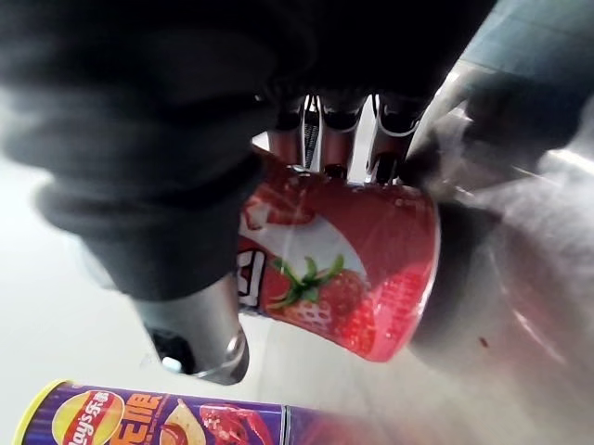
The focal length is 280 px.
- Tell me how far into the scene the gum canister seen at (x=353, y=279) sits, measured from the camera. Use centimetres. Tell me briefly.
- Somewhere near 9.0 cm.
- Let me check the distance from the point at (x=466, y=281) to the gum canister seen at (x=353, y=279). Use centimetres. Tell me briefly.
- About 3.8 cm.
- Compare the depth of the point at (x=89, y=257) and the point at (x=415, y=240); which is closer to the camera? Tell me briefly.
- The point at (x=89, y=257), by the look of it.
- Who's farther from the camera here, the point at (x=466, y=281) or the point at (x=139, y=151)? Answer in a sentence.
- My answer is the point at (x=466, y=281).
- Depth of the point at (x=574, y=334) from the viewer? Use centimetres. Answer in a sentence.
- It's 6.1 cm away.
